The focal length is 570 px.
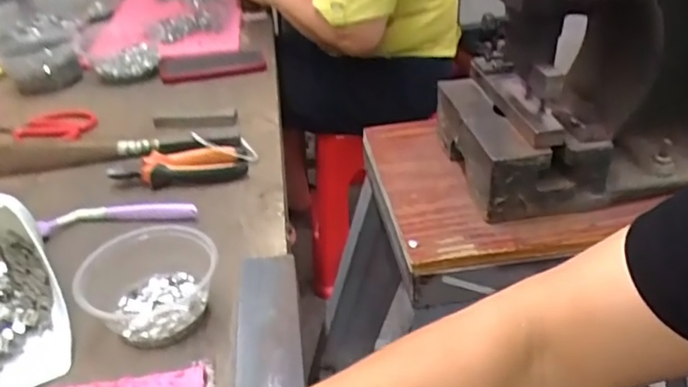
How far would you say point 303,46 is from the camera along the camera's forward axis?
1.157 meters

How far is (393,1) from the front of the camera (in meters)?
1.082

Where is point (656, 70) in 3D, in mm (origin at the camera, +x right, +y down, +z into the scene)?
(337, -133, 613)

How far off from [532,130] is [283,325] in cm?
31.8

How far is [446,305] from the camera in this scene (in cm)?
60.2

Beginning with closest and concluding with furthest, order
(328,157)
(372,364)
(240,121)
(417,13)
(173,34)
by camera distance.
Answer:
1. (372,364)
2. (240,121)
3. (173,34)
4. (417,13)
5. (328,157)

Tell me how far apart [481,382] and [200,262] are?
10.37 inches

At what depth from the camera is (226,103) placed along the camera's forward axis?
843mm

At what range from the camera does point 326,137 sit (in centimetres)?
136.4

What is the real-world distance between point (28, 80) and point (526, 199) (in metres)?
0.756

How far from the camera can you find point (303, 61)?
1193 millimetres

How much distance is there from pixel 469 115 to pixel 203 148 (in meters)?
0.307

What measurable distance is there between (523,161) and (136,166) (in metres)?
0.421

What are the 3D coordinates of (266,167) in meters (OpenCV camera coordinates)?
(-0.091, -0.030, 0.667)

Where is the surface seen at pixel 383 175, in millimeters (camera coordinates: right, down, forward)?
(48, -23, 696)

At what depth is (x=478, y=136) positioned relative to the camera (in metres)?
0.612

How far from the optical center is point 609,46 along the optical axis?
0.621 m

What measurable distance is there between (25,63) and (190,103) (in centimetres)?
25.9

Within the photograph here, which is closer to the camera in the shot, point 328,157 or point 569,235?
point 569,235

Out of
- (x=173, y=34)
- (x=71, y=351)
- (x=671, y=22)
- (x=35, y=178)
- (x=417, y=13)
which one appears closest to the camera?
(x=71, y=351)

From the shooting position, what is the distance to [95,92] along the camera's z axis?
0.889 metres
